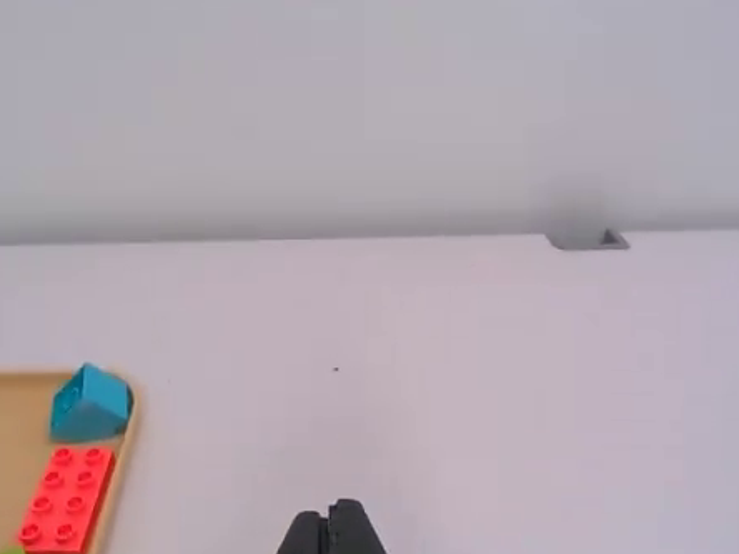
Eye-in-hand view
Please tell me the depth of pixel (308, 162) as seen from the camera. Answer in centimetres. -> 56.2 cm
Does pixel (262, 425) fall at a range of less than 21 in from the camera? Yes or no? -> Yes
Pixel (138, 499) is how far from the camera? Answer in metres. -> 0.318 m
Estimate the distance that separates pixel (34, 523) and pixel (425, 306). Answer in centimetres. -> 29.1 cm
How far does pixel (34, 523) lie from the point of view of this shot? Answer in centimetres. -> 28.7 cm
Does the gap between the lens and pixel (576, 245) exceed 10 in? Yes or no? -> Yes
